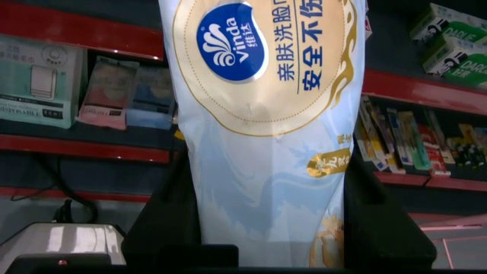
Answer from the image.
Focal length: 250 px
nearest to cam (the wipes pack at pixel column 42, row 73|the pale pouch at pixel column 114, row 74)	The wipes pack.
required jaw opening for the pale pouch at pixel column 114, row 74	116 millimetres.
